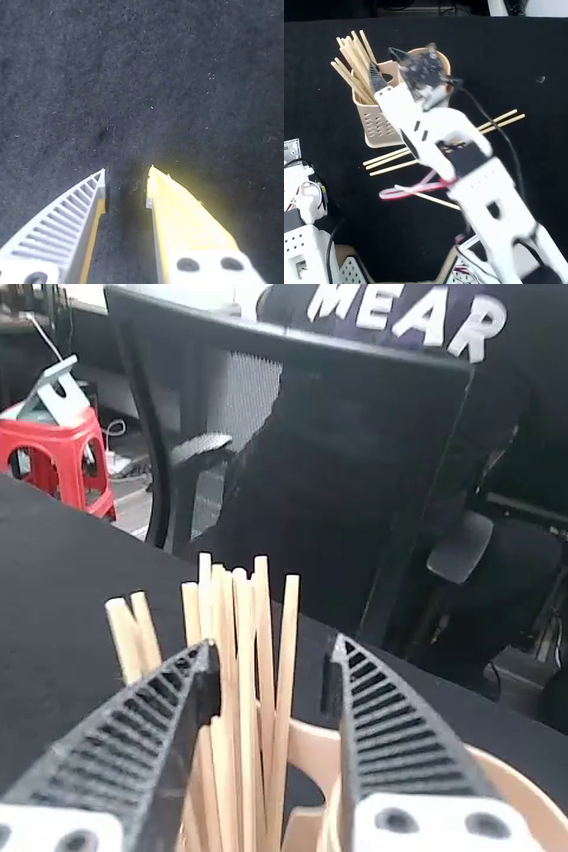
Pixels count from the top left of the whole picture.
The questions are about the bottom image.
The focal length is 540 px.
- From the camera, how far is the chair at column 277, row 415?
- 64.5 centimeters.
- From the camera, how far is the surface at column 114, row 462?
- 199.4 centimeters.
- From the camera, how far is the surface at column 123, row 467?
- 198.2 centimeters.
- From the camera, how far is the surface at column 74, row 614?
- 45.7 centimeters.
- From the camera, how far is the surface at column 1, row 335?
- 157.3 centimeters.
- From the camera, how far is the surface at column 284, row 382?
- 61.0 centimeters.
